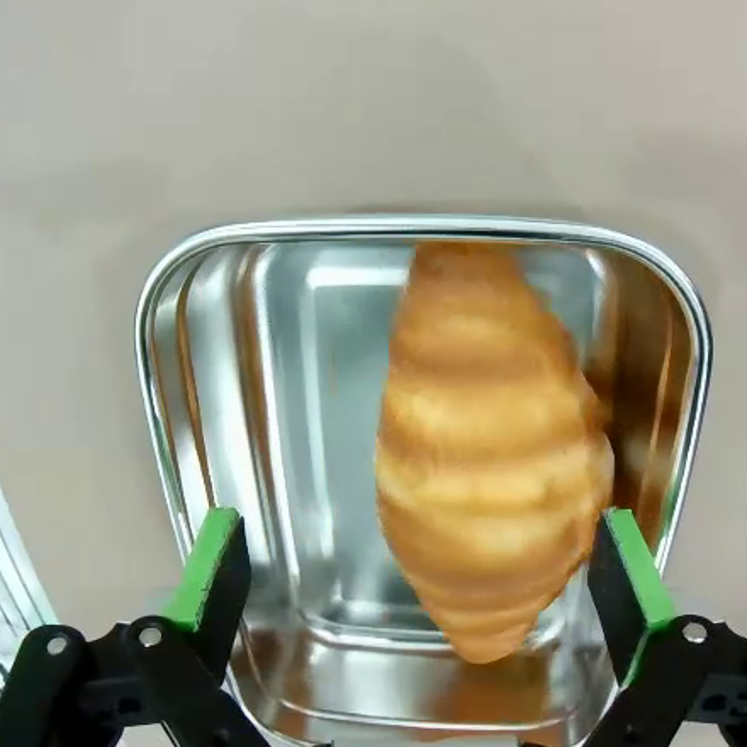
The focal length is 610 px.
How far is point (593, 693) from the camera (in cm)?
18.8
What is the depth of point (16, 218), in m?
0.180
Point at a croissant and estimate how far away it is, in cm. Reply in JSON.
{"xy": [493, 454], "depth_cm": 14.9}
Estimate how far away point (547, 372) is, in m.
0.152
